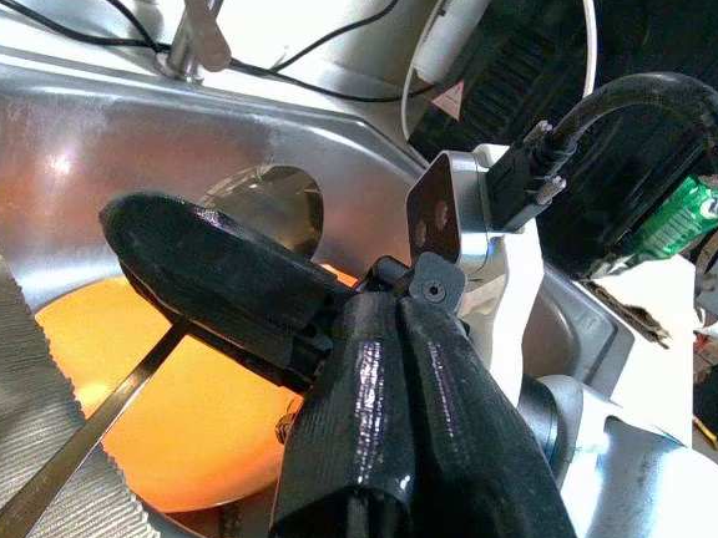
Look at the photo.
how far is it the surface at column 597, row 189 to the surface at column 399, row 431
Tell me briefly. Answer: About 57 centimetres, straight-line.
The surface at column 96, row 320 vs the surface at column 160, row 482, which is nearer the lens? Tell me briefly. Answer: Closer: the surface at column 160, row 482
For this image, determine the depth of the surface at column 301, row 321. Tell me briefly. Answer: 13 centimetres or so.
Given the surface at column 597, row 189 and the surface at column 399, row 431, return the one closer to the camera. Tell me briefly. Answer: Looks like the surface at column 399, row 431.
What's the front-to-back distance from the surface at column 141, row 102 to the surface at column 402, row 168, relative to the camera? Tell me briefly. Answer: Looks like 21 centimetres.
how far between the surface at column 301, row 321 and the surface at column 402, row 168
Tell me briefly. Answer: ~49 centimetres
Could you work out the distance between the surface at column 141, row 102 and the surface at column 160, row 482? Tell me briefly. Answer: Close to 28 centimetres.
